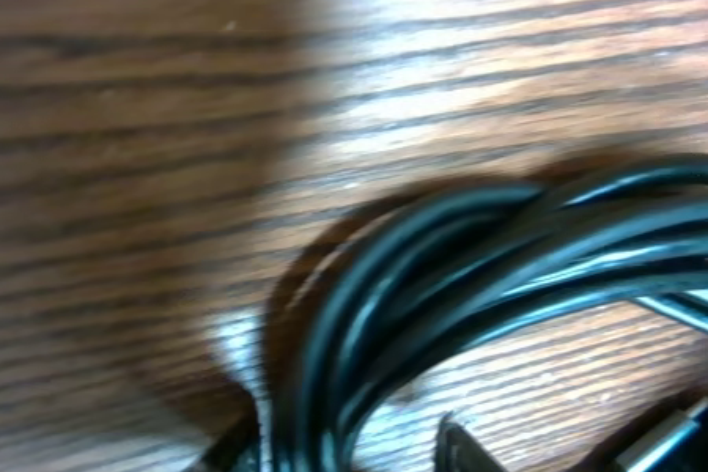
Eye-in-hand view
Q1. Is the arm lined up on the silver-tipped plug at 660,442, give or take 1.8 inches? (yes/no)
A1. No.

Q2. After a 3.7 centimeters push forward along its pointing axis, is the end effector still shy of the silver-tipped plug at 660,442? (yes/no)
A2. No.

